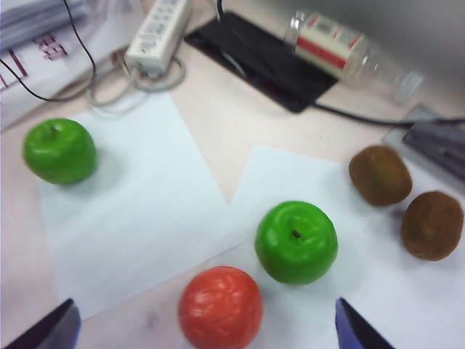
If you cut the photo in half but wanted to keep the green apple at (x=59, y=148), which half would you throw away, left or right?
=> right
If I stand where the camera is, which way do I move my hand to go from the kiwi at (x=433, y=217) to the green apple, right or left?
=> left
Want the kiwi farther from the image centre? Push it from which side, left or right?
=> left
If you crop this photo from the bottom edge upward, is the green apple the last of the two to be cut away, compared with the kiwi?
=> yes
